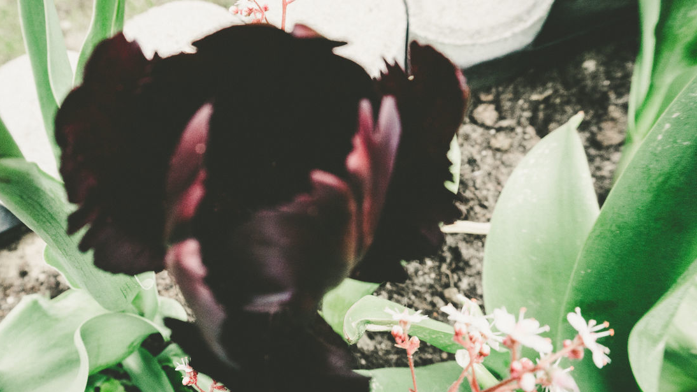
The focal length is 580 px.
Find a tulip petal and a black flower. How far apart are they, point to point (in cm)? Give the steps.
Tulip petal: at (125, 149), depth ≈ 13.6 cm
Black flower: at (262, 198), depth ≈ 13.7 cm
Difference across the image ≈ 3.4 cm
Depth difference = 13.7 - 13.6 = 0.1 cm
Distance = sqrt(difference across the image^2 + depth difference^2) = sqrt(3.4^2 + 0.1^2) = 3.4 cm
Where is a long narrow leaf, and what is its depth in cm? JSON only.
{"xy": [52, 229], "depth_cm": 20.5}
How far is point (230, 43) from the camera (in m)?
0.131
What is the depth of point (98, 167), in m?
0.135
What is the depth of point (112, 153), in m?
0.135
